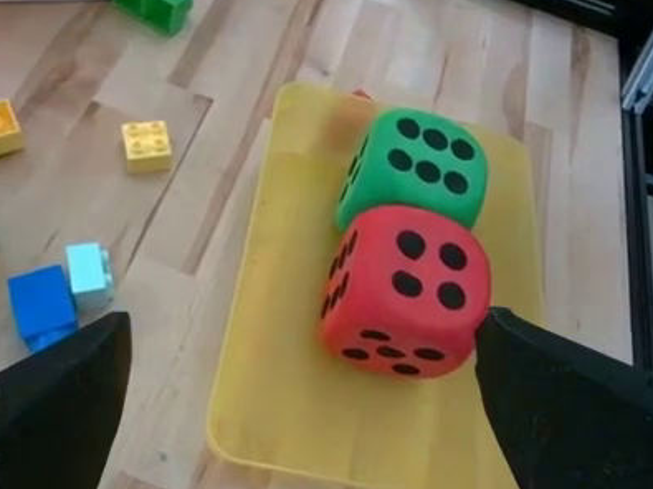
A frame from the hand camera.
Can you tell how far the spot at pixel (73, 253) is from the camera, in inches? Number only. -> 12.1
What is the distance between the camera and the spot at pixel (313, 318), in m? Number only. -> 0.369
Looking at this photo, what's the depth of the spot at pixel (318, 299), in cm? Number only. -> 37.6
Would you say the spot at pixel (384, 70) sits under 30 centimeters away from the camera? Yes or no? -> no
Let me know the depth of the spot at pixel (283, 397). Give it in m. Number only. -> 0.338
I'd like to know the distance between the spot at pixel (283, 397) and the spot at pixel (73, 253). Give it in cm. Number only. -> 15.8
